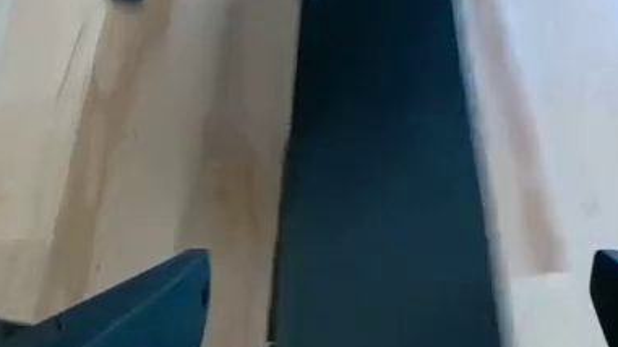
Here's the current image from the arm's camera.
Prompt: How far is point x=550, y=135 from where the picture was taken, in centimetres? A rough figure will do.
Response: 20 centimetres.

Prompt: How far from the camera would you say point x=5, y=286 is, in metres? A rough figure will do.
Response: 0.19 metres.

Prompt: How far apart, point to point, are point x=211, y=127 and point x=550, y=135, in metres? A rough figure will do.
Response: 0.13 metres.

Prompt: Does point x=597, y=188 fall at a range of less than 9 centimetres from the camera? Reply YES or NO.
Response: NO.

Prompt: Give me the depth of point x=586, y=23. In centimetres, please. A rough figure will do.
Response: 22 centimetres.

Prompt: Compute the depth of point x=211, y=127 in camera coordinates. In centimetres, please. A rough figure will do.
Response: 21 centimetres.

